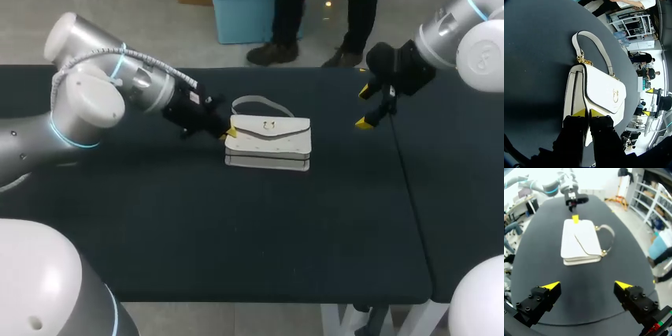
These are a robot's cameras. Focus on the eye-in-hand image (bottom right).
Query: What depth would a depth sensor at the camera report for the bag at pixel <576, 241>? In mm, please. Tell me briefly.
Result: Looks like 255 mm.
Query: What depth would a depth sensor at the camera report for the spot at pixel <563, 245>? In mm, please. Tell me briefly.
Result: Looks like 240 mm.
Query: What depth would a depth sensor at the camera report for the spot at pixel <591, 268>? In mm, please. Tell me briefly.
Result: Looks like 264 mm.
Query: What depth would a depth sensor at the camera report for the spot at pixel <572, 251>? In mm, please. Tell me briefly.
Result: Looks like 232 mm.
